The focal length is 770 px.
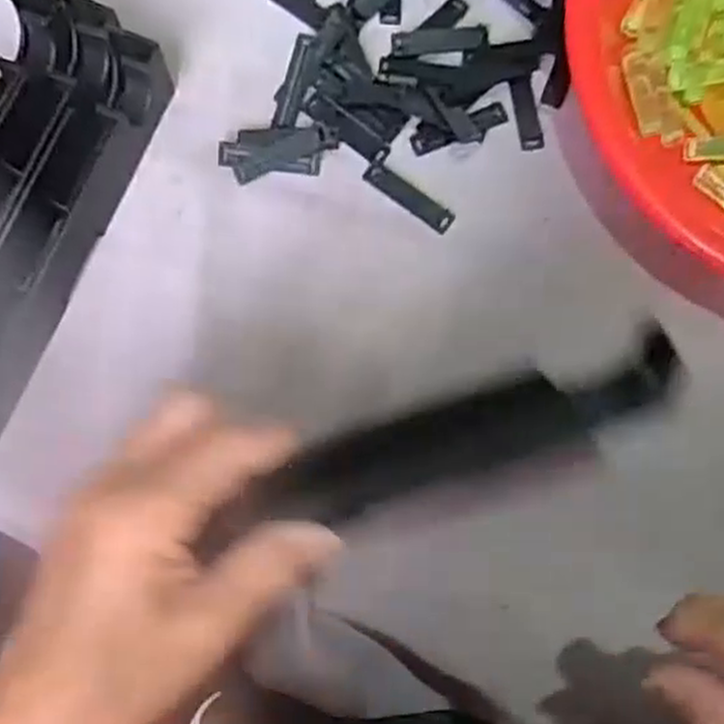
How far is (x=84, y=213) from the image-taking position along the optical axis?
1.196 feet

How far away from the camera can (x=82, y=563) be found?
23.0 cm

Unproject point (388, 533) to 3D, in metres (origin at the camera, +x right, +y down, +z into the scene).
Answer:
(0.011, 0.073, 0.305)

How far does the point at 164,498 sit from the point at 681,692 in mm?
167

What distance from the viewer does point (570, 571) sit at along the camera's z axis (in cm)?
30.5

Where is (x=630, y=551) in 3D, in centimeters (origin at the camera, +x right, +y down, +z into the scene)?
(11.5, 8.3, 31.2)

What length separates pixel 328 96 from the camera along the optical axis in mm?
387

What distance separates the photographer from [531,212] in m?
0.372

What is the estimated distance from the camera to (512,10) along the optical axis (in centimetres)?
40.2

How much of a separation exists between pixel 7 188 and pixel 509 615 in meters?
0.282

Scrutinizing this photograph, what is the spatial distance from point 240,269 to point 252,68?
9.9cm

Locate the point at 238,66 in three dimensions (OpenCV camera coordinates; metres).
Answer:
(-0.056, -0.130, 0.397)

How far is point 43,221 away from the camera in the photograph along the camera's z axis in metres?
0.358

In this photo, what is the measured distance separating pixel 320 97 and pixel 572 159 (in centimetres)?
12.0

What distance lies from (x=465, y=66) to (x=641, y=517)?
22.4cm

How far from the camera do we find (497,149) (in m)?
0.381

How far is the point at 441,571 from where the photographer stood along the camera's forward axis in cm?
30.8
